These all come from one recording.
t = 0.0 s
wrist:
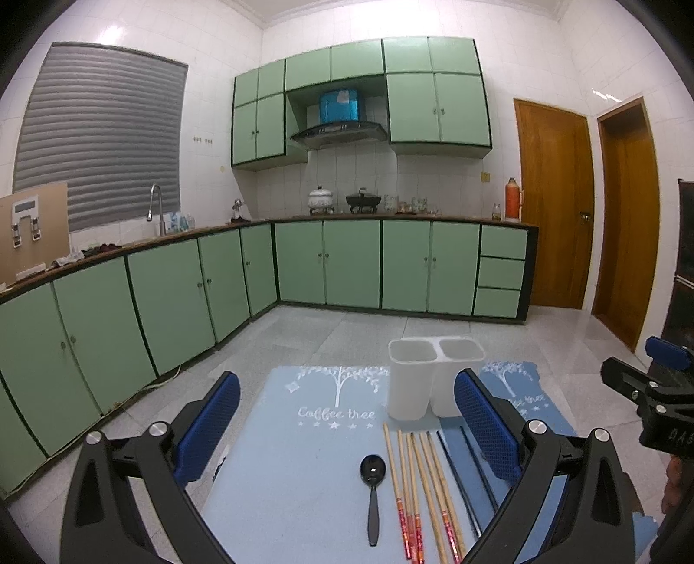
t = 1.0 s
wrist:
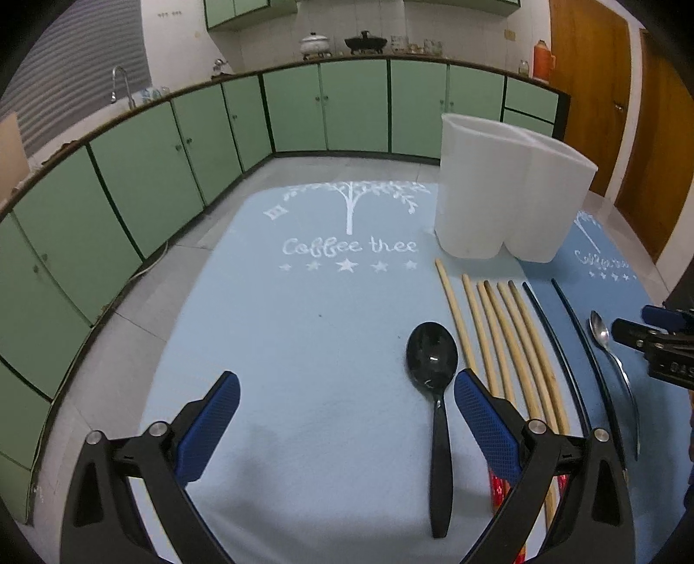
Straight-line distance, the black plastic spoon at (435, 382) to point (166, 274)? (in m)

~1.30 m

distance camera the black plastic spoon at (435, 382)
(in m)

~0.15 m

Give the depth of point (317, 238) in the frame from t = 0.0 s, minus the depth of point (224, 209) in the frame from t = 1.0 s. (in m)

0.70 m

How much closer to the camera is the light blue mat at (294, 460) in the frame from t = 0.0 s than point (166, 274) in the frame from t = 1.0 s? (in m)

0.73 m

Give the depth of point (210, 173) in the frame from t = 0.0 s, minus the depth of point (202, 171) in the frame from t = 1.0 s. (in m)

0.80 m

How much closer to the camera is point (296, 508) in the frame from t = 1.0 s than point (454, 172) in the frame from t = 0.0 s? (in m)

1.97 m

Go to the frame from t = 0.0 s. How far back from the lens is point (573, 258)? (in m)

~1.92 m

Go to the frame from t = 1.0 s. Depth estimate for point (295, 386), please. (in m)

~0.16 m

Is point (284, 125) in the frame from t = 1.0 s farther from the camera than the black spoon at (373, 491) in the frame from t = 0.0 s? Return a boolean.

true

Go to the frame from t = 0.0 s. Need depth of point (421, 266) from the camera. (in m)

~1.92 m

